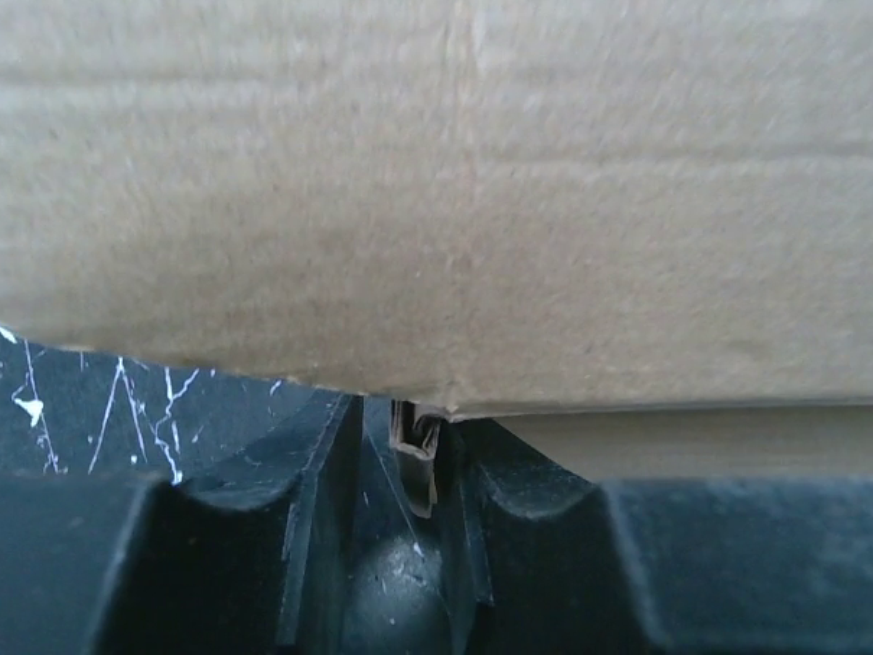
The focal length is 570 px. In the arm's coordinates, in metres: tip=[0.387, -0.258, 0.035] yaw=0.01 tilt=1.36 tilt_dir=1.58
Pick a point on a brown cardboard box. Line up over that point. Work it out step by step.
Brown cardboard box: at (466, 189)
Where the gripper would land: (393, 384)
Error right in the picture ≈ 0.011 m
Error up in the picture ≈ -0.014 m (measured parallel to the ground, though from here the point appears above the landing spot)
Picture right, in the arm's axes = (cos(yaw), sin(yaw)) = (cos(0.01), sin(0.01)) = (1.000, 0.010)
Picture up, in the arm's axes = (-sin(yaw), cos(yaw)) = (-0.010, 1.000)
Move = error right × picture right + error up × picture up = 0.011 × (1.000, 0.010) + (-0.014) × (-0.010, 1.000) = (0.011, -0.014) m
Target = tip + move = (0.387, -0.258) + (0.011, -0.014) = (0.398, -0.272) m
Distance to move = √(0.011² + (-0.014)²) = 0.018 m
Lined up to begin with (within 0.02 m)? 0.018 < 0.02, so yes
